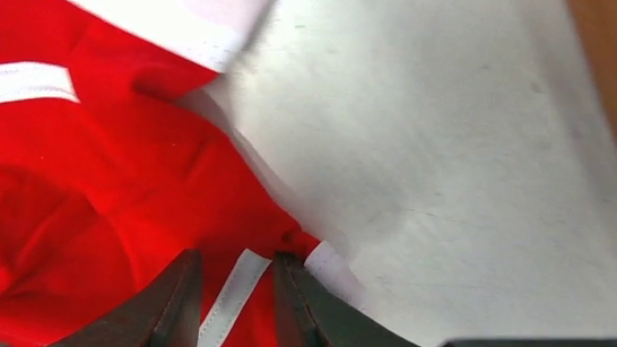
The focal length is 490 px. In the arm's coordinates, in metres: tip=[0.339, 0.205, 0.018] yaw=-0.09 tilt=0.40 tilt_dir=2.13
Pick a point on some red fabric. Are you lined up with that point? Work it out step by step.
Red fabric: at (32, 200)
Where the gripper would land: (236, 259)
Gap right in the image ~ -0.068 m
Gap up in the image ~ 0.010 m
Image right, in the arm's axes = (cos(yaw), sin(yaw)) = (cos(-0.09), sin(-0.09)) = (0.996, -0.090)
Image up, in the arm's axes = (-sin(yaw), cos(yaw)) = (0.090, 0.996)
Move = gap right * image right + gap up * image up = -0.068 * (0.996, -0.090) + 0.010 * (0.090, 0.996) = (-0.067, 0.016) m
Goal = tip + move = (0.339, 0.205) + (-0.067, 0.016) = (0.272, 0.221) m
Distance to move = sqrt((-0.067)**2 + 0.016**2) = 0.069 m
Lined up (within 0.02 m)? 0.069 >= 0.02, so no
